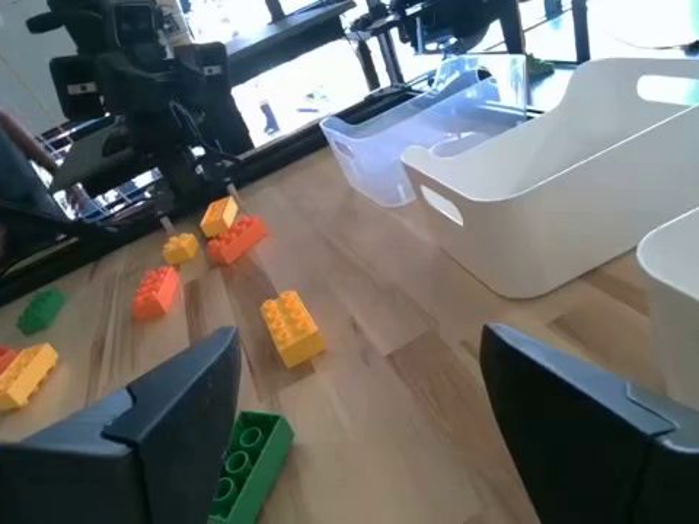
**Question:** Which of the gripper's sides, left or right, faces away from the red-orange block @ (x=232, y=245) from the wrist camera's view?
**Answer:** right

**Question:** If this photo were turned upside down, would the orange-yellow block @ (x=9, y=393) show up to the right or left of the red-orange block @ (x=232, y=245)?
**Answer:** right

